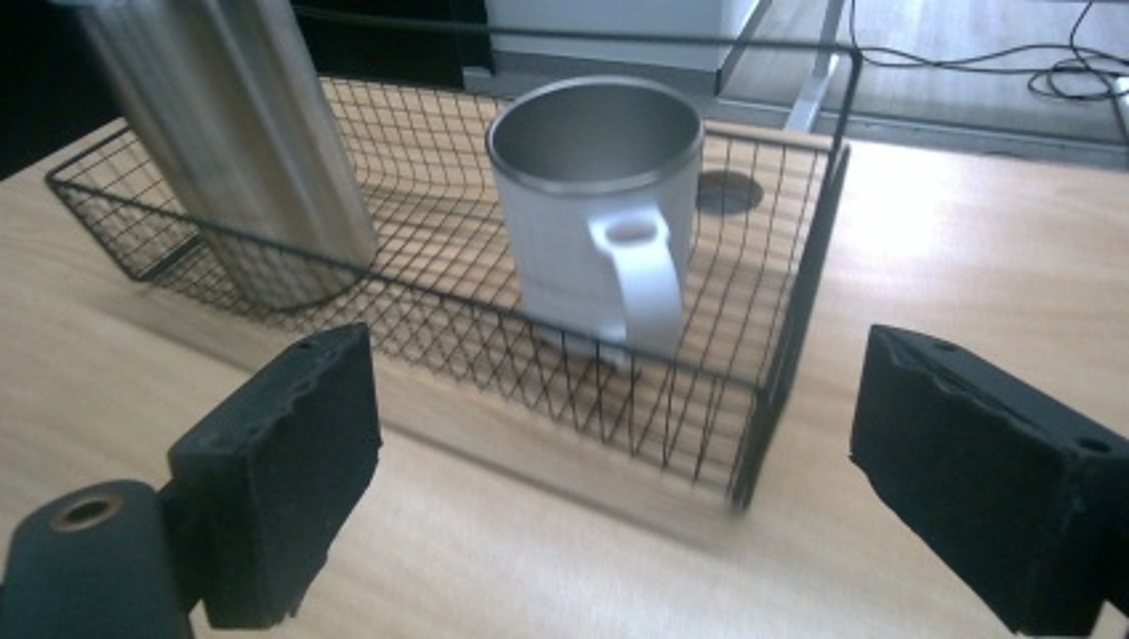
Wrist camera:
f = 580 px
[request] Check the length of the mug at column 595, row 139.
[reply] The longest measurement of the mug at column 595, row 139 is around 11.3 cm.
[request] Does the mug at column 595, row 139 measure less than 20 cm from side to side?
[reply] yes
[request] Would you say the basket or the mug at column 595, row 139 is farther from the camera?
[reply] Between the basket and the mug at column 595, row 139, the more distant from the lens is the basket.
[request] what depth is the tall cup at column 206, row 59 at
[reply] In this image, the depth of the tall cup at column 206, row 59 is roughly 23.5 cm.
